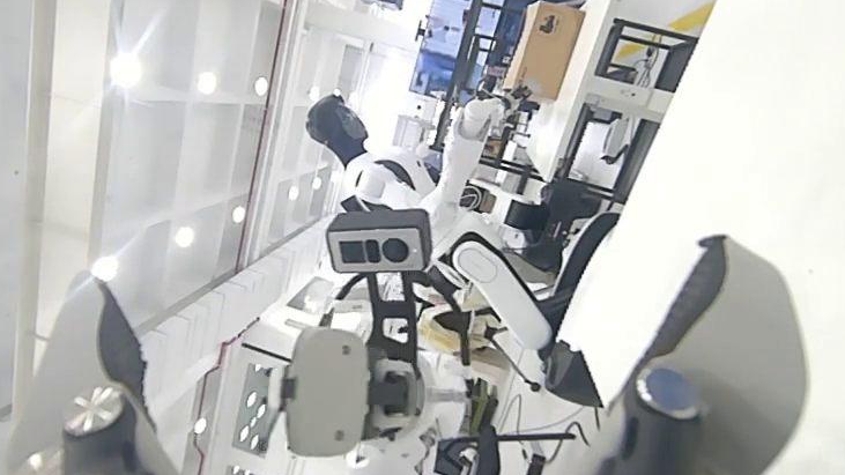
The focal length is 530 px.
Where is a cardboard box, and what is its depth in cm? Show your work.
Pixel: (550, 27)
Opposite edges: (530, 90), (557, 4)
Apparent size = √((557 - 530)² + (90 - 4)²) = 90 px
Real size ≈ 26.9 cm
Distance = focal length · real size / apparent size = 530 · 26.9 / 90 = 158.4 cm
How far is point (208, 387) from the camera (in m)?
6.071
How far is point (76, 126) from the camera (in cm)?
408.2
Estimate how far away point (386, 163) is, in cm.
185.4
